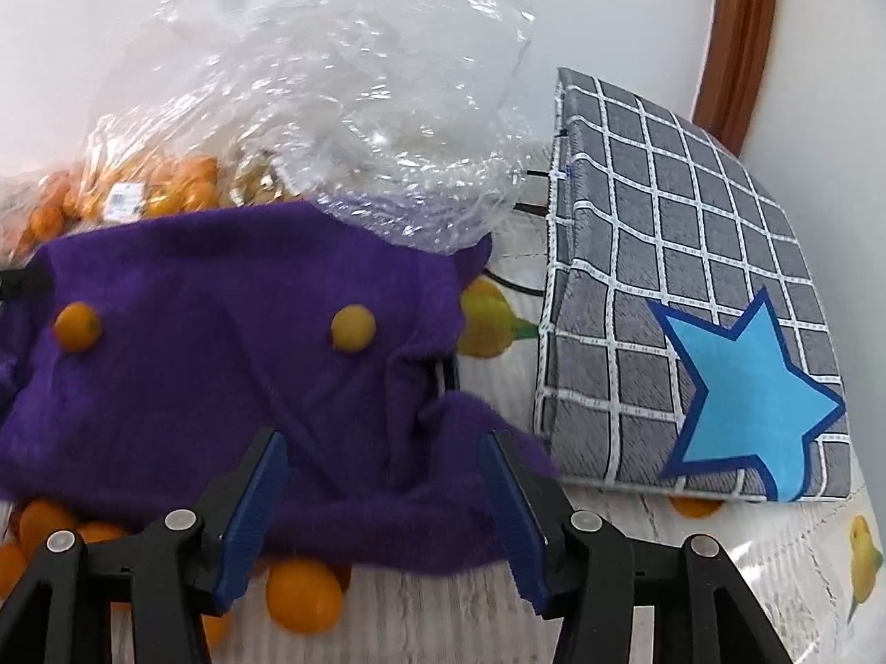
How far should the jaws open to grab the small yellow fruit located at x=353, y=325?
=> Roughly 2.4 cm
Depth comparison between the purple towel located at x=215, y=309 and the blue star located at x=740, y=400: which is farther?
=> The purple towel
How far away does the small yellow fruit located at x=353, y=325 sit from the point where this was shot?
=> Roughly 22.5 cm
